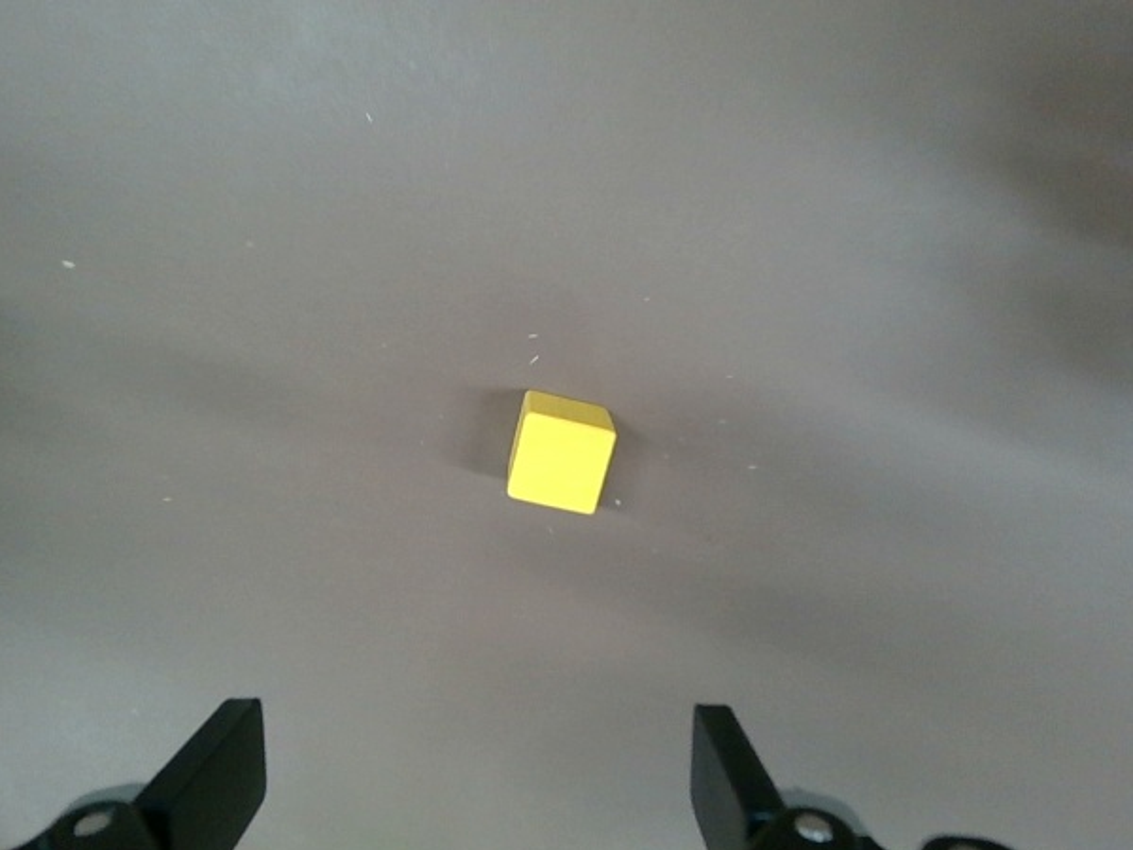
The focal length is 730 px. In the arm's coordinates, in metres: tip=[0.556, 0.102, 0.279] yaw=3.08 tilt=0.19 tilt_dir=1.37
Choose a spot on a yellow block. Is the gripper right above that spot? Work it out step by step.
Yellow block: at (559, 454)
Where the gripper would land: (520, 436)
Error right in the image ≈ 0.021 m
Error up in the image ≈ -0.010 m
Image right, in the arm's axes = (cos(yaw), sin(yaw)) = (cos(3.08), sin(3.08)) = (-0.998, 0.062)
Image up, in the arm's axes = (-sin(yaw), cos(yaw)) = (-0.062, -0.998)
Move = error right × image right + error up × image up = 0.021 × (-0.998, 0.062) + (-0.010) × (-0.062, -0.998) = (-0.020, 0.011) m
Target = tip + move = (0.556, 0.102) + (-0.020, 0.011) = (0.536, 0.113) m
Distance to move = √((-0.020)² + 0.011²) = 0.023 m
Lined up (within 0.02 m)? 0.023 ≥ 0.02, so no
